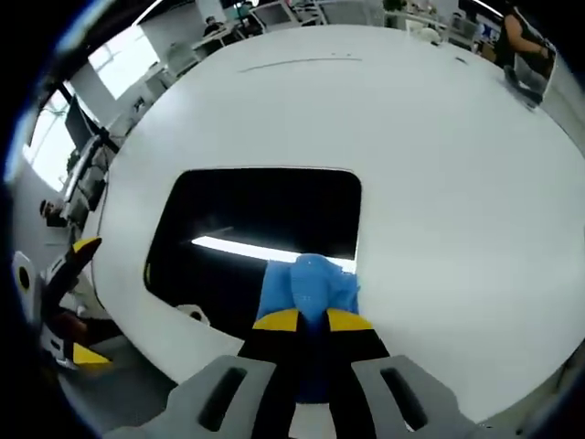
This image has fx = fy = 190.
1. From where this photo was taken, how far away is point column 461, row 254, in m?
0.122 m
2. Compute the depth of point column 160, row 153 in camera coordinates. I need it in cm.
26.7 cm
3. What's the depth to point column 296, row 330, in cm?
8.2 cm
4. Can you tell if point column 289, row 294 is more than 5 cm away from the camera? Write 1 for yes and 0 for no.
1
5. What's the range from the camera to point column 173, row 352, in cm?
13.0 cm
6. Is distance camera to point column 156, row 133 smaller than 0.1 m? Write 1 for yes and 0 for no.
0
